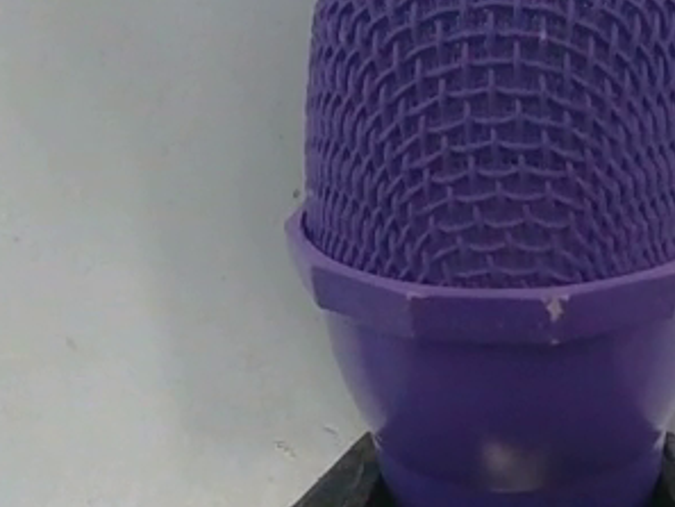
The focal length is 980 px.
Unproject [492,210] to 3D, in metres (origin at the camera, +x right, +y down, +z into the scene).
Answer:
(0.014, -0.004, 0.090)

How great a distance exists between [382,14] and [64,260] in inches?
2.95

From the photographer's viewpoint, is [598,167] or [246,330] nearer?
[598,167]

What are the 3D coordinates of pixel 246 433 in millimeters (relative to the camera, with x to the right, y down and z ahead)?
(-14, 28, 155)

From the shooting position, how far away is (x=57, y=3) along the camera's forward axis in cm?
13.8

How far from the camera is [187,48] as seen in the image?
5.38 inches

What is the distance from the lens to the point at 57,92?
0.465ft

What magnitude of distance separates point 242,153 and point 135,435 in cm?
4.9

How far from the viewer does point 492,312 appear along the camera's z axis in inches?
3.51

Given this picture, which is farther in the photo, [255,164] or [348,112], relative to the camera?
[255,164]

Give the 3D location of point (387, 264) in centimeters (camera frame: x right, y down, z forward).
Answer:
(0.5, 0.1, 9.4)

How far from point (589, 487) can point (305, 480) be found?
63 millimetres

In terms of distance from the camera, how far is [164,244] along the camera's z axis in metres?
0.15

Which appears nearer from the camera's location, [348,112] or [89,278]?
[348,112]

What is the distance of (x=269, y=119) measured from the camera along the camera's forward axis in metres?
0.14

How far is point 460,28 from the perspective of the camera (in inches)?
3.52

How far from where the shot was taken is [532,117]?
88mm

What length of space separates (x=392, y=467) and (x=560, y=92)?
47 millimetres

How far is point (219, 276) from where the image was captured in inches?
5.79
